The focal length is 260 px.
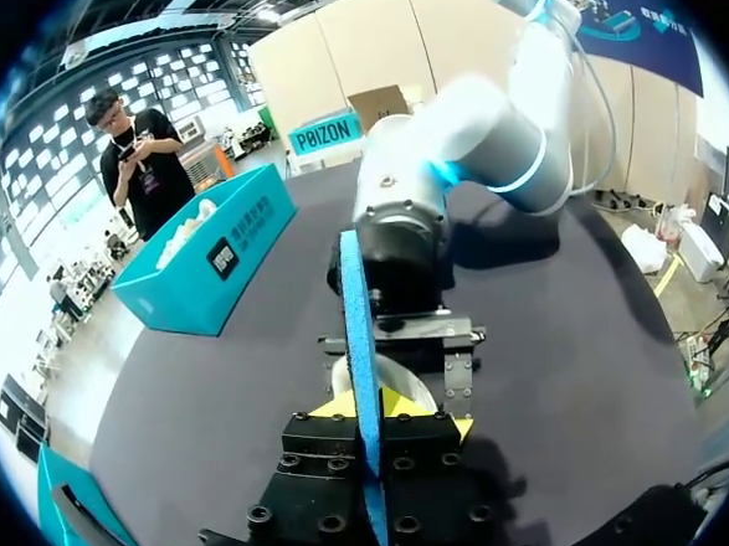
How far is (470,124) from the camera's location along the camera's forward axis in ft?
0.62

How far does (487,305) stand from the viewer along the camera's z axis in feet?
0.88

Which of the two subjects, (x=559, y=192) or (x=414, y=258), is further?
(x=559, y=192)

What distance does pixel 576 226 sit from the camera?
1.029 ft

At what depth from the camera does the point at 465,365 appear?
16.4 centimetres

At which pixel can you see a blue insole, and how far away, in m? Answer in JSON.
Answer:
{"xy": [360, 344], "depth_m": 0.090}

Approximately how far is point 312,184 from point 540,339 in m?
0.71

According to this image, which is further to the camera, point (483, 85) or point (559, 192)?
point (559, 192)

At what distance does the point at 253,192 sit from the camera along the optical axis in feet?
1.53

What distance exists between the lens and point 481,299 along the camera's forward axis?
27.8cm

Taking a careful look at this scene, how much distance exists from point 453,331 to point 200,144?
3299mm

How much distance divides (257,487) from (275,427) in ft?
0.23

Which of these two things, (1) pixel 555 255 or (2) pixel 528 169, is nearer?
(2) pixel 528 169

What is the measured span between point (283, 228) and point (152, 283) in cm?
31.6

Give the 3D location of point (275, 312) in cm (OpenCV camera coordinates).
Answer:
(-13.0, 5.6, 36.3)

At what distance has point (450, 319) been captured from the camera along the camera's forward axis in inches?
7.00

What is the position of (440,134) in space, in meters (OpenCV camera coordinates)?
(0.072, -0.135, 0.222)

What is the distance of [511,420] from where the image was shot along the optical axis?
0.17 meters
